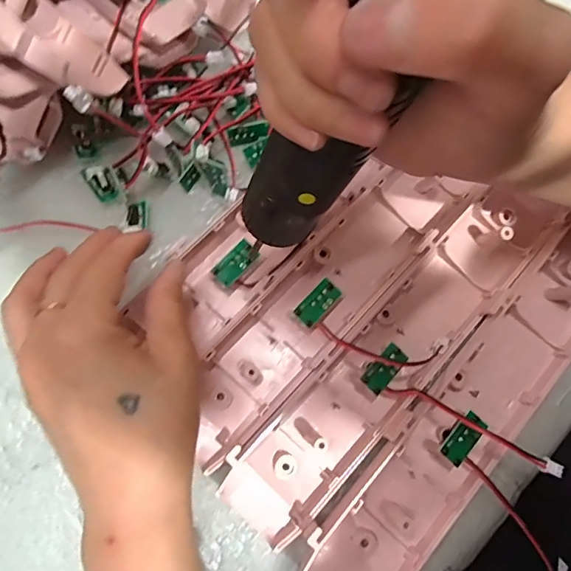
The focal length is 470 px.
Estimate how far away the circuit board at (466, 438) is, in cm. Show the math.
Edge pixels: (477, 416), (447, 459)
Real size ≈ 2.9 cm
Size in the image = sqrt((477 - 447)^2 + (459 - 416)^2) = 52 px
Distance from the camera = focal length * real size / size in the image = 470 * 2.9 / 52 = 26.2 cm
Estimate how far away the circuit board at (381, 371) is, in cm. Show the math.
Edge pixels: (401, 350), (366, 386)
Real size ≈ 2.9 cm
Size in the image = sqrt((401 - 366)^2 + (386 - 350)^2) = 50 px
Distance from the camera = focal length * real size / size in the image = 470 * 2.9 / 50 = 27.3 cm
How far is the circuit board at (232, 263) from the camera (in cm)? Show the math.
Edge pixels: (255, 244), (218, 282)
Real size ≈ 3.2 cm
Size in the image = sqrt((255 - 218)^2 + (282 - 244)^2) = 53 px
Distance from the camera = focal length * real size / size in the image = 470 * 3.2 / 53 = 28.4 cm
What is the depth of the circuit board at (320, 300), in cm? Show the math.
Edge pixels: (335, 285), (301, 322)
Real size ≈ 3.0 cm
Size in the image = sqrt((335 - 301)^2 + (322 - 285)^2) = 50 px
Distance from the camera = focal length * real size / size in the image = 470 * 3.0 / 50 = 28.2 cm
